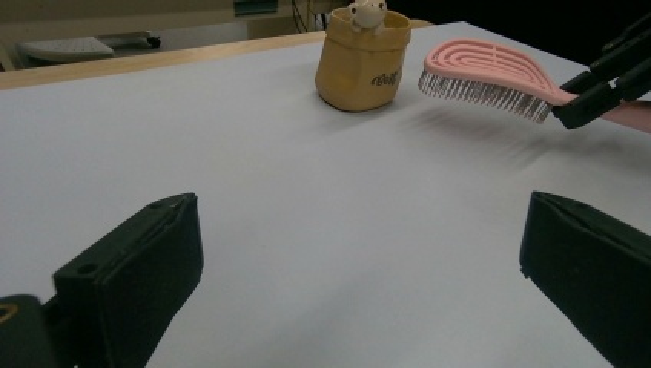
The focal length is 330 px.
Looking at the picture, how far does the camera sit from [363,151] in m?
0.275

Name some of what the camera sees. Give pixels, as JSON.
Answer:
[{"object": "small toy", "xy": [364, 14]}]

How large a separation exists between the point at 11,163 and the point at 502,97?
1.218ft

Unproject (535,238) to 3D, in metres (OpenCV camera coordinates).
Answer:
(0.053, 0.014, 0.084)

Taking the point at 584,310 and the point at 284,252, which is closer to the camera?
the point at 584,310

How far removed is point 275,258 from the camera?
18.5cm

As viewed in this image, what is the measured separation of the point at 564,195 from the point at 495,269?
0.115 m

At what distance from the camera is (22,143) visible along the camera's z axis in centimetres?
23.6

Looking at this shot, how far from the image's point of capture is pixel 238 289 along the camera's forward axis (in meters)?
0.169

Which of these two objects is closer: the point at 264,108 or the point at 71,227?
the point at 71,227

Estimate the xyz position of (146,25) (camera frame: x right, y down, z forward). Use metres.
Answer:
(-0.673, -0.597, 1.241)

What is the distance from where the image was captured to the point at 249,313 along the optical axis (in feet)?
0.523

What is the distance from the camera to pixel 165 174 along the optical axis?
228mm

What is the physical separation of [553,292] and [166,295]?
0.090 m

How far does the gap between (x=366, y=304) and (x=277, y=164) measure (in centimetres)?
12.3

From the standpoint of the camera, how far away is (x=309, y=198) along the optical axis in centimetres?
22.5

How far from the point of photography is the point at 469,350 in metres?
0.157

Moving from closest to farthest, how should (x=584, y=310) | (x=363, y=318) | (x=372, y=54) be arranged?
(x=584, y=310)
(x=363, y=318)
(x=372, y=54)
